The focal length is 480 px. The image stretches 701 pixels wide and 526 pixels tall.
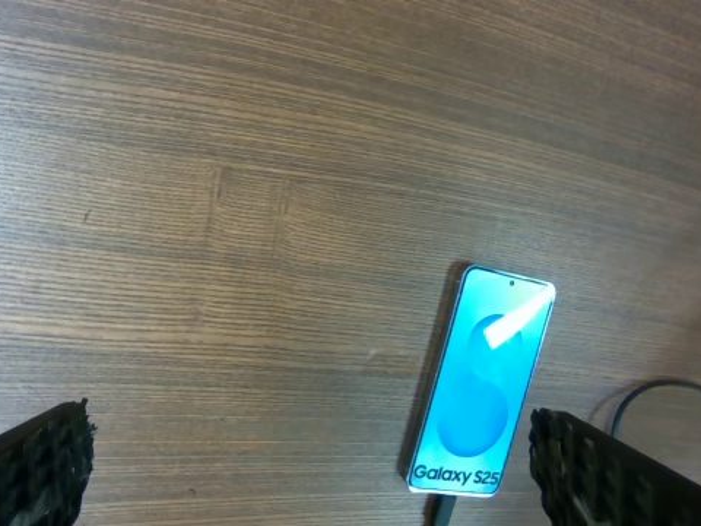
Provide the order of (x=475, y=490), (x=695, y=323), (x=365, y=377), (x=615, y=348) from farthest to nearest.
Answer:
1. (x=695, y=323)
2. (x=615, y=348)
3. (x=475, y=490)
4. (x=365, y=377)

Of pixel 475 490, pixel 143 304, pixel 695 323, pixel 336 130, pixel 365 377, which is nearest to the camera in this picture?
pixel 143 304

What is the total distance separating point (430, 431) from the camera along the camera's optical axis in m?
0.298

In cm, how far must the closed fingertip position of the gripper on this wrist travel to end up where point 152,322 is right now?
17.3

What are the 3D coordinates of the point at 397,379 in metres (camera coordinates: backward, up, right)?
(-0.293, -0.071, 0.029)

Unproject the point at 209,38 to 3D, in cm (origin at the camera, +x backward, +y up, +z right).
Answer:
(-23.3, 11.2, -7.1)

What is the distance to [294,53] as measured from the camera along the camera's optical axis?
248mm

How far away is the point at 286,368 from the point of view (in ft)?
0.878

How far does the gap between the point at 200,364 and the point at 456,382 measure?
0.155m

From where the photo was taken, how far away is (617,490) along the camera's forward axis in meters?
0.075

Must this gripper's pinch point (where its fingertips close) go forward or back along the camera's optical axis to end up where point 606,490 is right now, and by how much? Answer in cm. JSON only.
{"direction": "back", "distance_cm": 1.8}

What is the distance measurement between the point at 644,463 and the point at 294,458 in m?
0.233

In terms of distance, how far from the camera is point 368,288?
0.279m

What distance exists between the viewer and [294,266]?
262 millimetres

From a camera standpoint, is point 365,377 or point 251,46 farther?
point 365,377

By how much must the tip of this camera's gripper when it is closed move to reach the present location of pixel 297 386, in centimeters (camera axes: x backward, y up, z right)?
(-17.6, -3.7, -2.4)

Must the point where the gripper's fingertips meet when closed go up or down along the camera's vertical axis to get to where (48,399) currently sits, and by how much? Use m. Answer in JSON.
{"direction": "down", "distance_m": 0.034}

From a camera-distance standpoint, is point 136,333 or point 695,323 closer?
point 136,333

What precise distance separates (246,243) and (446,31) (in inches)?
6.58

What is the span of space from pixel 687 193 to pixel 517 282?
161 mm

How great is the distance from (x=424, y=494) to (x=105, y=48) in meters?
0.316

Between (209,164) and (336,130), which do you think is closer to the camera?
(209,164)

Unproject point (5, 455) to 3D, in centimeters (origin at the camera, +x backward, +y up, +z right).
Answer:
(-6.8, -2.9, -5.2)

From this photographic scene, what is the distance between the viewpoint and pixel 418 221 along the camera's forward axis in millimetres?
284

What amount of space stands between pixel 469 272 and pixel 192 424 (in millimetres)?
182

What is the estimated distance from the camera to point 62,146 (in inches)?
8.49

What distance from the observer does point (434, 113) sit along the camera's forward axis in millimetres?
279
